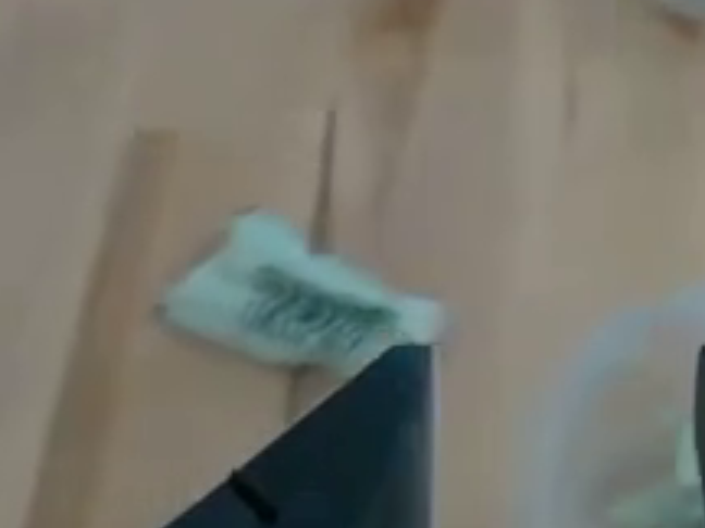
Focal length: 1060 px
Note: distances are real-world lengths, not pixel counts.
pixel (354, 229) → pixel (83, 311) length: 2.2 inches
pixel (592, 399) z-depth: 8.0 inches
estimated depth of pixel (57, 321): 8.7 inches
sensor-to-pixel (354, 229) distance: 9.0 inches
